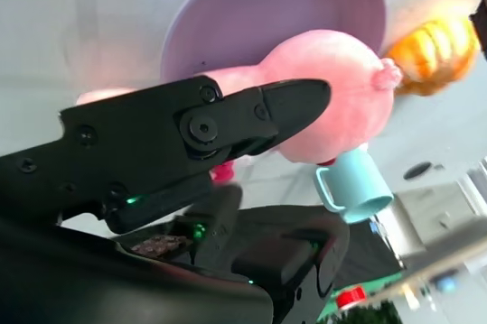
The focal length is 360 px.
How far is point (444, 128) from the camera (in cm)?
59.6
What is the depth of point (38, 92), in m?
0.269
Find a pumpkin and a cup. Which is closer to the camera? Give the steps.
Pumpkin: at (434, 48), depth ≈ 32.1 cm
Cup: at (357, 183), depth ≈ 45.9 cm
Compare the depths: 32.1 < 45.9
Answer: pumpkin
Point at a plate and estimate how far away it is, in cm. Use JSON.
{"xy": [263, 29], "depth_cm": 29.4}
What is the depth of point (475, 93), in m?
0.529
